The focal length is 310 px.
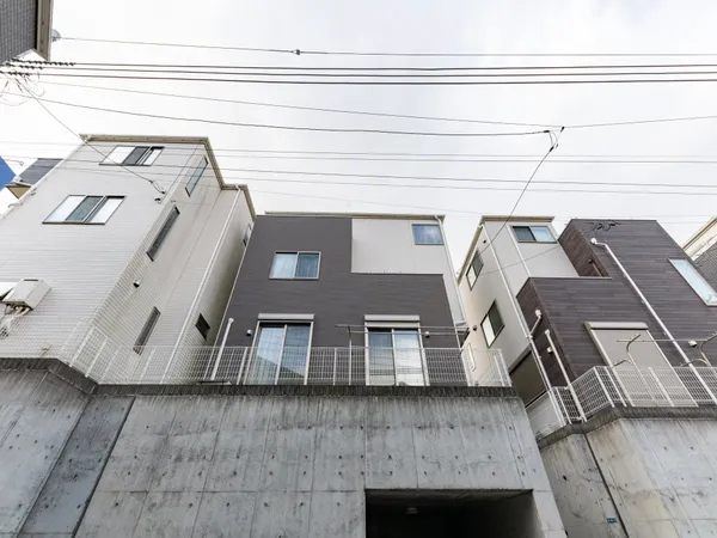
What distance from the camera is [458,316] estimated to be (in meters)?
8.97

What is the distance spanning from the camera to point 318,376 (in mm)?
7117

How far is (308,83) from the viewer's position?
6668mm

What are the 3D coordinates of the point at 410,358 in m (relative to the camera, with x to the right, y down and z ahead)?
(1.27, 2.17, 7.61)

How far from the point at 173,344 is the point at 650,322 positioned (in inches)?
519

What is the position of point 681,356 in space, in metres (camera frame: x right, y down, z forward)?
(8.42, 2.29, 8.12)

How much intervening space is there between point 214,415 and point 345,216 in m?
8.34

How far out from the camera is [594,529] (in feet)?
17.8

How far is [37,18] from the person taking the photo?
6574 mm

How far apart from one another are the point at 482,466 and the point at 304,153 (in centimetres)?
858

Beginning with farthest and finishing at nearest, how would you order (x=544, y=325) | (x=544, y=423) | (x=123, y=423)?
1. (x=544, y=325)
2. (x=544, y=423)
3. (x=123, y=423)

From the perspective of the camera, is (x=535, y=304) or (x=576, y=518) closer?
(x=576, y=518)

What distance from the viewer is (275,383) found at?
7.16 metres

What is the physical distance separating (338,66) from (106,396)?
7763mm

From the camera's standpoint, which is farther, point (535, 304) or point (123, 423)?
point (535, 304)

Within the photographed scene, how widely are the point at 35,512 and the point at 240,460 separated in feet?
9.04

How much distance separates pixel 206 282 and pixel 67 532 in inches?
248

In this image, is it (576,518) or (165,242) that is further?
(165,242)

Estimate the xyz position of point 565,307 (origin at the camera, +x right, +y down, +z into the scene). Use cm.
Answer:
(608, 114, 914)

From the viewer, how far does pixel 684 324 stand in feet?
29.0

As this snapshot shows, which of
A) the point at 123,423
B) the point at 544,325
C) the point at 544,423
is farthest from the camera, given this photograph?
the point at 544,325

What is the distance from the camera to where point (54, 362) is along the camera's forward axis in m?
5.14

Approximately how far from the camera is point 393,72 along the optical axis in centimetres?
671
